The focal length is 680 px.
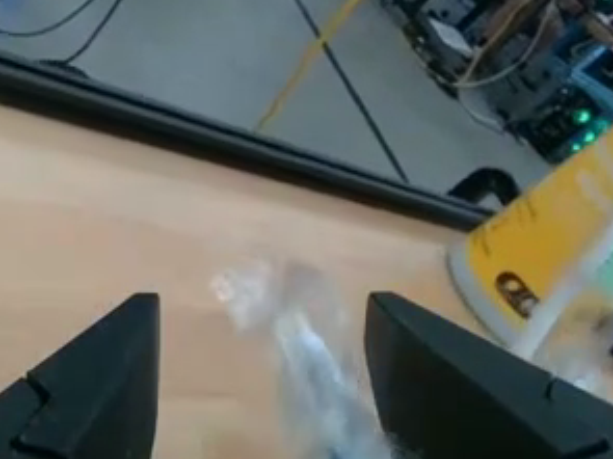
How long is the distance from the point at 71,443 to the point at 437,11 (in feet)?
16.89

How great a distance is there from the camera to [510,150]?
452.0cm

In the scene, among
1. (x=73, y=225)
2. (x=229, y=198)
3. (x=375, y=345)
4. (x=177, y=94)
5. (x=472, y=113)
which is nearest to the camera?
(x=375, y=345)

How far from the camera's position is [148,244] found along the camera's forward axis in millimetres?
335

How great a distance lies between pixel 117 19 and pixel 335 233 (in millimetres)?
2042

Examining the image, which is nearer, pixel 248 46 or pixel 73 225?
pixel 73 225

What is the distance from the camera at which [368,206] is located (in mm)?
537

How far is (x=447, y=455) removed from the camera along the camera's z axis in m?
0.08

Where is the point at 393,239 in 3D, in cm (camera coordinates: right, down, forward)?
(6.3, 0.7, 52.8)

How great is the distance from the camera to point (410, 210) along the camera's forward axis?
575 mm

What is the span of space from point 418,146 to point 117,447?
136.24 inches

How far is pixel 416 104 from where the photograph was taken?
3.88 metres

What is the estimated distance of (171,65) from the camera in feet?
7.56

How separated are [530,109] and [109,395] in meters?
4.94

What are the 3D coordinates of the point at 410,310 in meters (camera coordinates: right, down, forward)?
(0.014, 0.012, 0.101)

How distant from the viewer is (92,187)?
33.1cm

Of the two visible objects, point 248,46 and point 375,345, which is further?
point 248,46
